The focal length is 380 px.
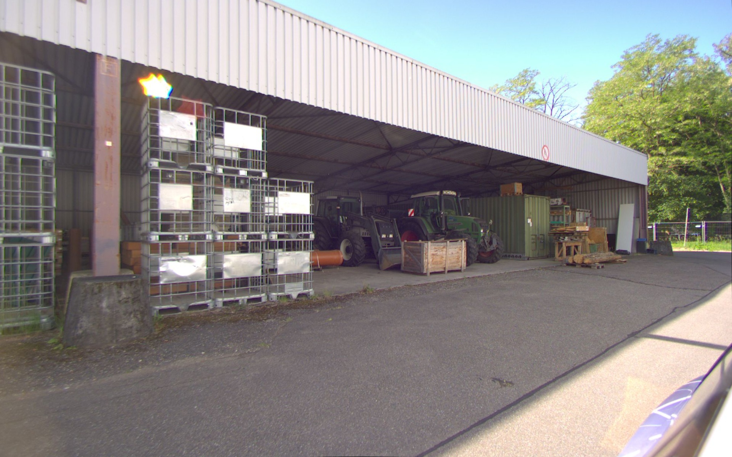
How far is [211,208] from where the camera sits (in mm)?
7721

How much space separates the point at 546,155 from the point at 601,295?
764 cm

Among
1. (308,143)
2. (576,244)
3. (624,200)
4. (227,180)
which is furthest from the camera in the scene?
(624,200)

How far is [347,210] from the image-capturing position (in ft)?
50.9

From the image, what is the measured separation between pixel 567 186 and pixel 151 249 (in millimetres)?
24940

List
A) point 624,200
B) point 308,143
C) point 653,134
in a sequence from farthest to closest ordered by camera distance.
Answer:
point 653,134 > point 624,200 > point 308,143

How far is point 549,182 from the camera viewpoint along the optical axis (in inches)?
1053

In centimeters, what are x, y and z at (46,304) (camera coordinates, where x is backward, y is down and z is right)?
(-602, 123, -501)

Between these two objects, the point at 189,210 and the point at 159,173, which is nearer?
the point at 159,173

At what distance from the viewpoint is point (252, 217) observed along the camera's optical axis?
785 centimetres

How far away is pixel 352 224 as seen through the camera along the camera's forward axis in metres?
14.8

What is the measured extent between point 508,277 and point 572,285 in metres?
2.00

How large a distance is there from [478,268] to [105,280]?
1084 centimetres

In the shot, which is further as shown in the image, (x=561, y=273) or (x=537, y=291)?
(x=561, y=273)

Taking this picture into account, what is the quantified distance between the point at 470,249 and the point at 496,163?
968cm

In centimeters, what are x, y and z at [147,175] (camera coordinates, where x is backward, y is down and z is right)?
(-695, -86, -392)

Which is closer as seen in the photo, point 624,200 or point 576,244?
point 576,244

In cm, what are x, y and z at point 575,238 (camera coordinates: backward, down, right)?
(-1700, 65, 961)

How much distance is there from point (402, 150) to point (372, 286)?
1000cm

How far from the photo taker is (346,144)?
16.7 m

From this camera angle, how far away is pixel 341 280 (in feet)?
33.0

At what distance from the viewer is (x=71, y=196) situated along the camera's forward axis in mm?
16720

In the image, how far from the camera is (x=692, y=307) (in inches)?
269
